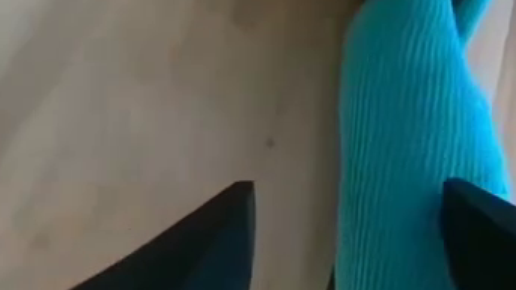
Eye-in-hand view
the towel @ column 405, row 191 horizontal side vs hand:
Right.
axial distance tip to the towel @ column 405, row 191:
0.5 cm.
